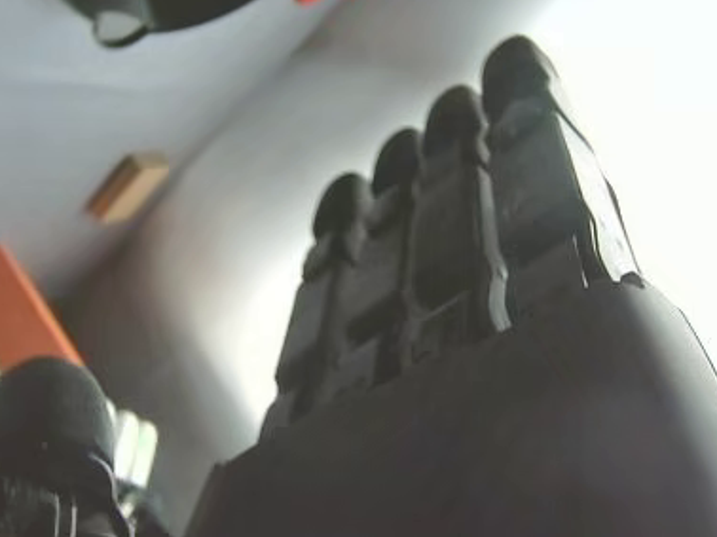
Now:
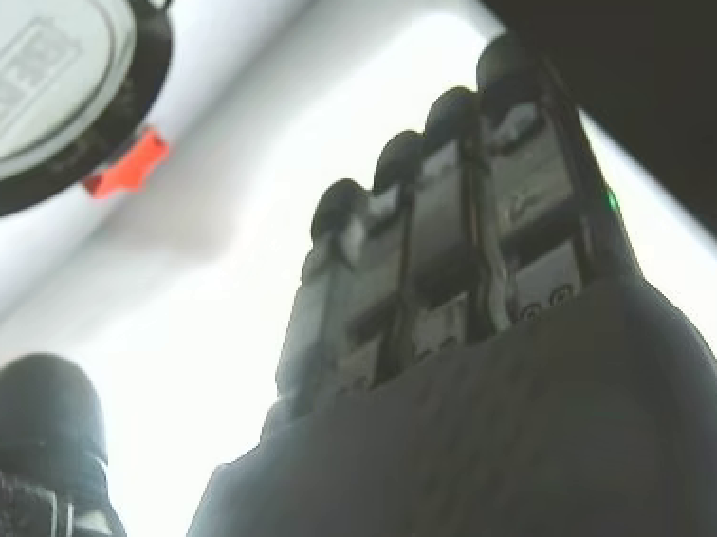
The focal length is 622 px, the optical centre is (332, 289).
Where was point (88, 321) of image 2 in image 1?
[289, 151]
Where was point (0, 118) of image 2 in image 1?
out of view
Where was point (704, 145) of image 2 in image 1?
out of view
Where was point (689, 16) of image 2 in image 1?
out of view
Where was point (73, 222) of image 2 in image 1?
[278, 33]
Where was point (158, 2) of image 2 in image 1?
out of view
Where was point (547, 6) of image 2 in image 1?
out of view
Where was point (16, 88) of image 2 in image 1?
out of view
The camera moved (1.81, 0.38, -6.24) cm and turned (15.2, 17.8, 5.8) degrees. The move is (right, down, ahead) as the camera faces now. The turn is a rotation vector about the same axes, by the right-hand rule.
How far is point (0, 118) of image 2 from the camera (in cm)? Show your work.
In image 1: out of view, so can't triangulate
Depth ≈ 30.9 cm
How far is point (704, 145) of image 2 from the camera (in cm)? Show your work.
In image 1: out of view, so can't triangulate
Depth ≈ 58.3 cm
